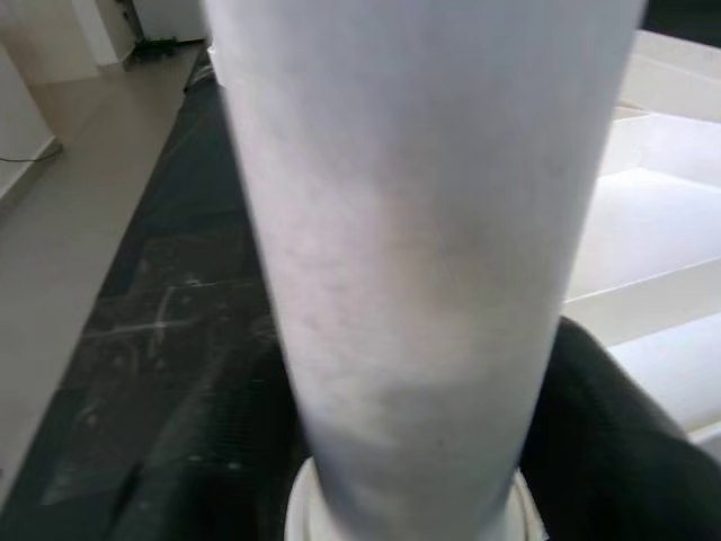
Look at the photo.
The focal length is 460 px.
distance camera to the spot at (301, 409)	0.068m
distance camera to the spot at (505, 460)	0.068m
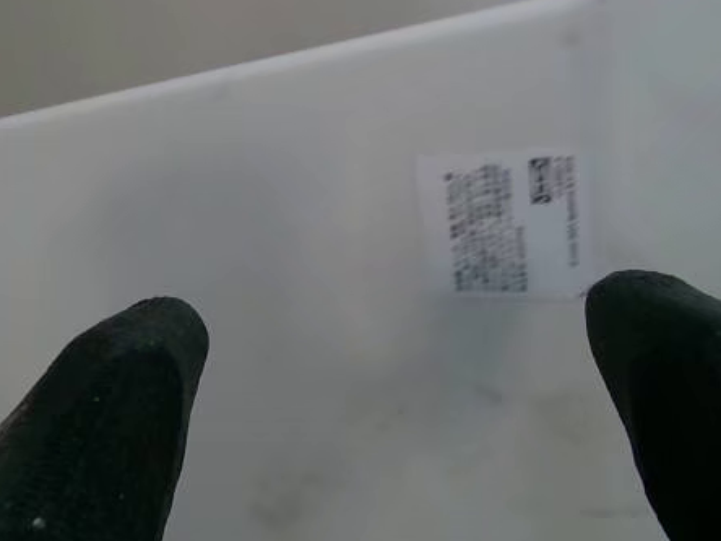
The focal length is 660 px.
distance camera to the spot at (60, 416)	0.068m
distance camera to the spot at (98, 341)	0.083m
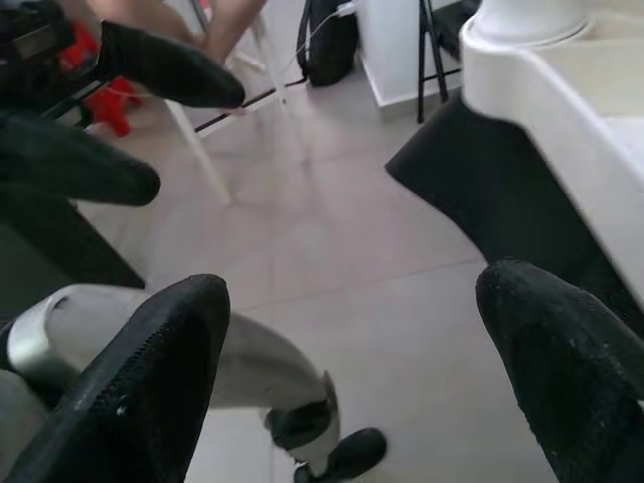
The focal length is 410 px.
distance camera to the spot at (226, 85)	0.198m
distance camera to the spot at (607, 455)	0.061m
